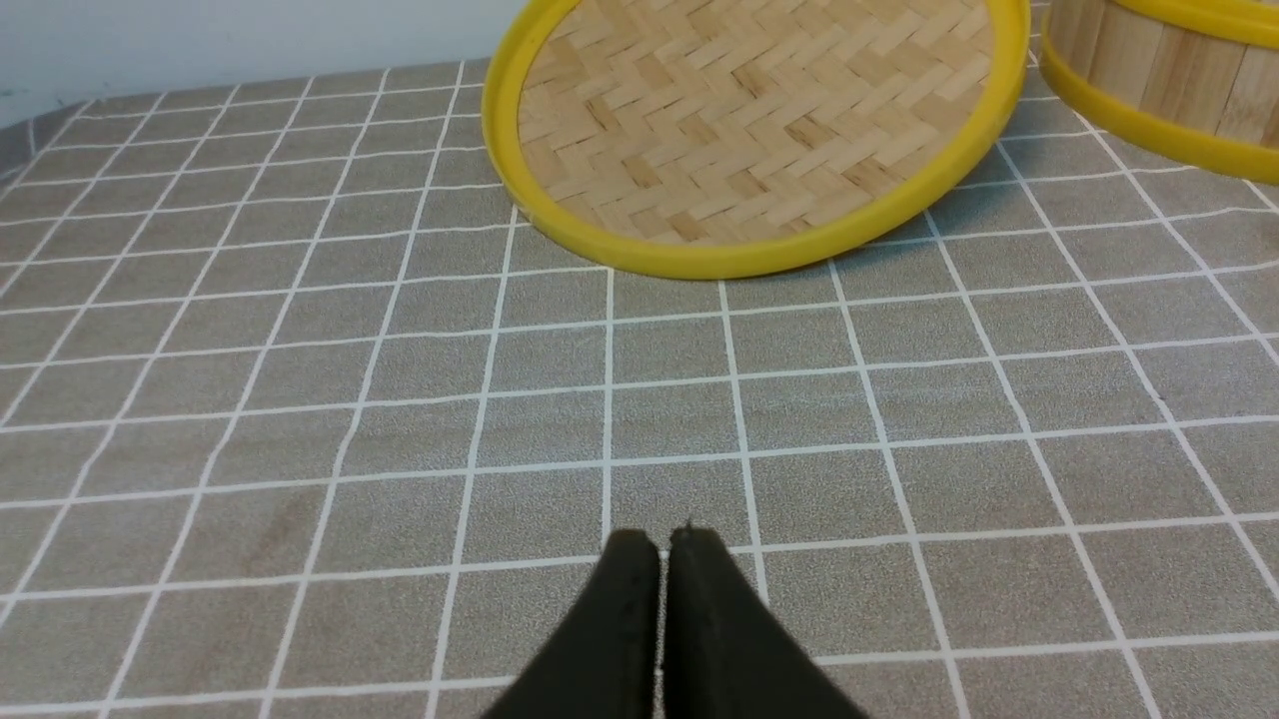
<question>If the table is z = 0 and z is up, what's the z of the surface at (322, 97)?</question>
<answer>~0.0 centimetres</answer>
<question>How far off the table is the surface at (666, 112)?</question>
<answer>~2.0 centimetres</answer>
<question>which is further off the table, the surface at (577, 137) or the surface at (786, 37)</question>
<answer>the surface at (786, 37)</answer>
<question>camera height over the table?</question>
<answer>~23.6 centimetres</answer>
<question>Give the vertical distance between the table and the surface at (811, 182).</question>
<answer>~1.7 centimetres</answer>
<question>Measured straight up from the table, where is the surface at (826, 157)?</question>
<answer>~2.0 centimetres</answer>
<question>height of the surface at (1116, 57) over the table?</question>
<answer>~3.5 centimetres</answer>
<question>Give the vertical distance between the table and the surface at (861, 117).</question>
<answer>~2.8 centimetres</answer>
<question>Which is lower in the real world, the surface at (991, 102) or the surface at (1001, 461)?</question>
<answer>the surface at (1001, 461)</answer>
